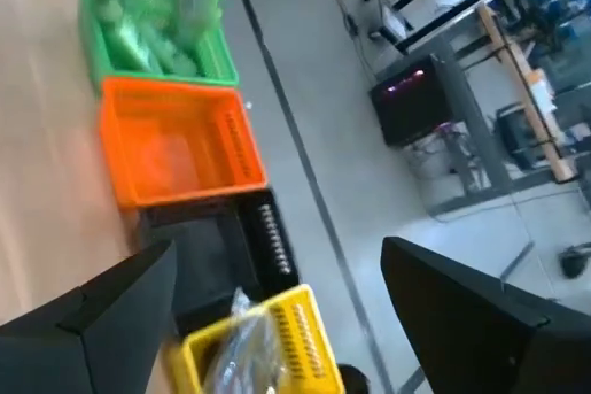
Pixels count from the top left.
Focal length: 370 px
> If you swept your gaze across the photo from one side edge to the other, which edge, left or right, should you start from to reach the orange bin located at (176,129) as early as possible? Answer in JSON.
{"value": "left"}
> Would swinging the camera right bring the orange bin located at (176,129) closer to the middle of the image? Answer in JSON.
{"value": "no"}
